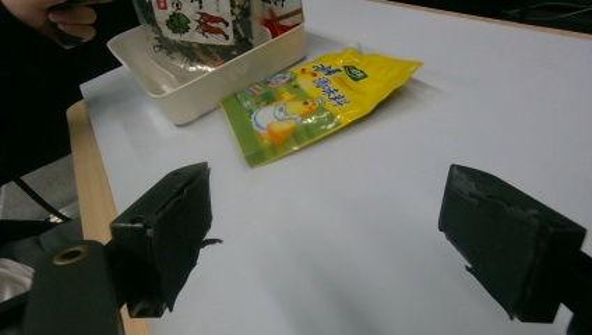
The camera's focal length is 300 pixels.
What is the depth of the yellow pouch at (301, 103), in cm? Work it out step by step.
Physical size ≈ 20.0 cm
Edge pixels: (236, 138), (392, 57)
Size in pixels = √((392 − 236)² + (138 − 57)²) = 176 px
Distance = focal length × physical size / size in pixels = 300 × 20.0 / 176 = 34.1 cm
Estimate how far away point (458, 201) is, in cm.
8.6
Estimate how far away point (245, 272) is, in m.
0.218
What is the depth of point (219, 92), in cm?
37.1
